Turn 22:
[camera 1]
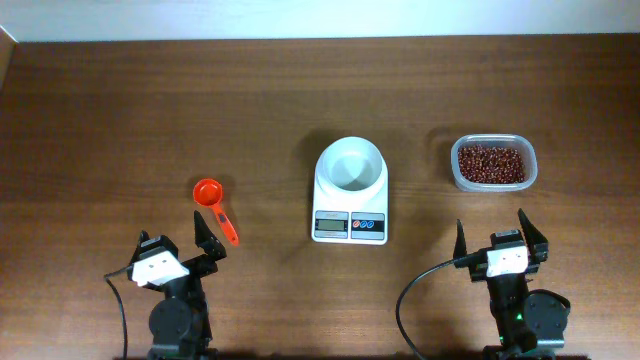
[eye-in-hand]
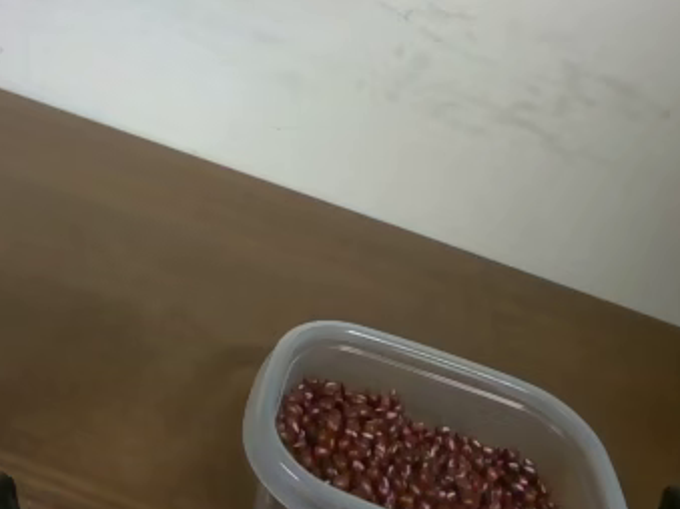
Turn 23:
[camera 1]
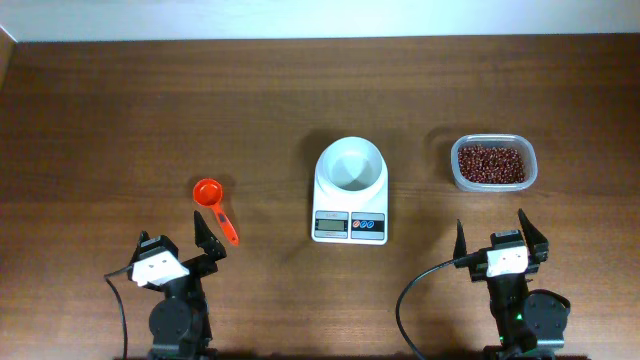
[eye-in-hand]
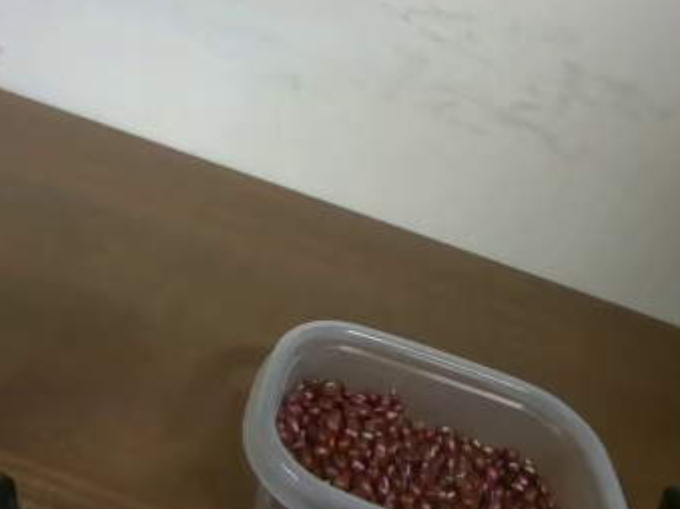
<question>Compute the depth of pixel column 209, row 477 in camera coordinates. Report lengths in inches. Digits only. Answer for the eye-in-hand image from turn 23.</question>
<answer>12.0</answer>
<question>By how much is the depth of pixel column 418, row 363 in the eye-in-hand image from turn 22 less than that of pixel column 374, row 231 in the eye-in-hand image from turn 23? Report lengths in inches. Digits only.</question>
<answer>11.4</answer>
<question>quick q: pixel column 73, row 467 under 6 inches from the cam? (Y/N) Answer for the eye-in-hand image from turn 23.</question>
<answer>N.</answer>
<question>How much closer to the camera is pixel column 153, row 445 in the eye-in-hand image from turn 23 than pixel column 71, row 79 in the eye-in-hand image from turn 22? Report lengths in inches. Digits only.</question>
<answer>11.6</answer>
